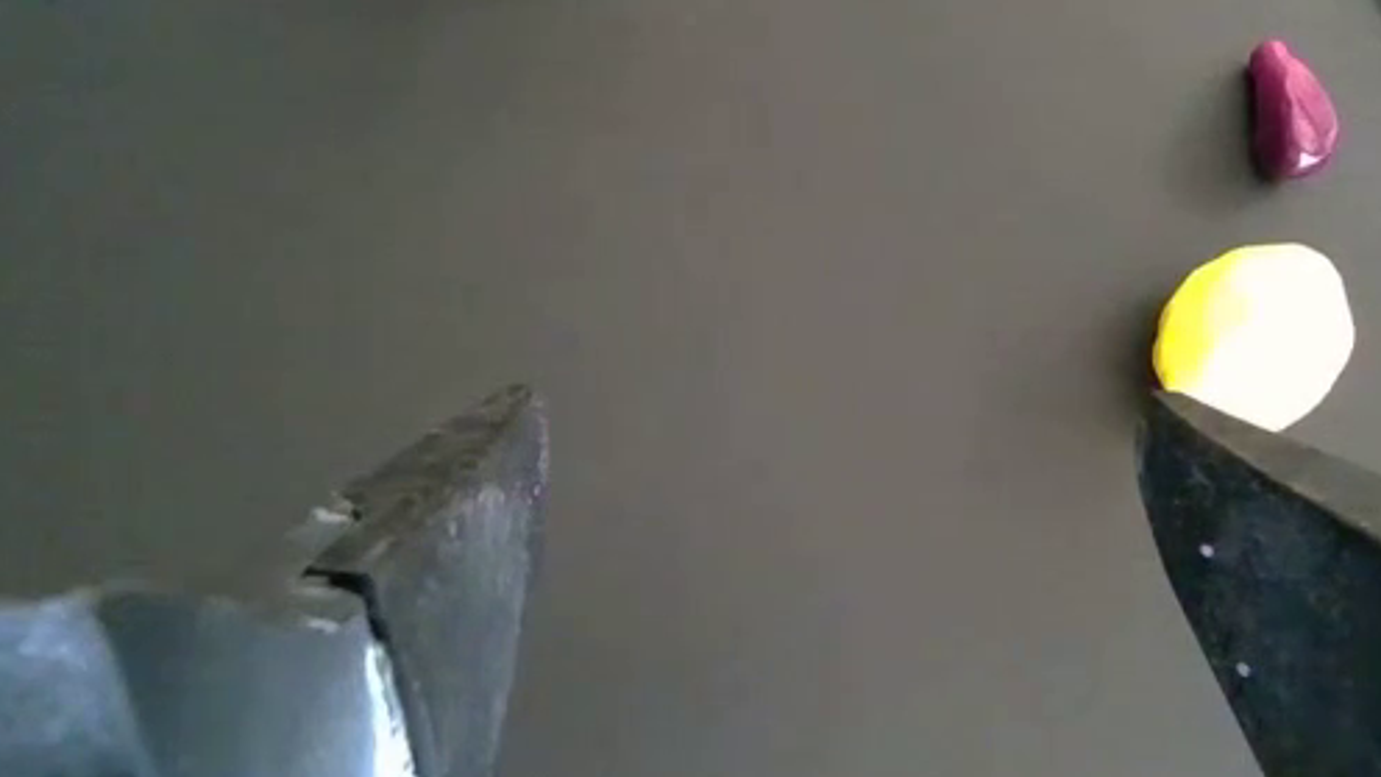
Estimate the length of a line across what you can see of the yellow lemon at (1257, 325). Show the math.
Real size ~ 5.2 cm
Edge pixels: (1177, 292), (1346, 363)
Apparent size = sqrt((1346 - 1177)**2 + (363 - 292)**2) = 183 px
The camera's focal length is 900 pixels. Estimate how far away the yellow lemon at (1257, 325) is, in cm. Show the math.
Distance from the camera = focal length * real size / apparent size = 900 * 5.2 / 183 = 25.6 cm
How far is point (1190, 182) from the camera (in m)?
0.321
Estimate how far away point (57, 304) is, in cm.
24.9
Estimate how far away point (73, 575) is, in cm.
22.3
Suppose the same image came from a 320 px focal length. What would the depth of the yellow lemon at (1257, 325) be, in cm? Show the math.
Distance from the camera = focal length * real size / apparent size = 320 * 5.2 / 183 = 9.1 cm
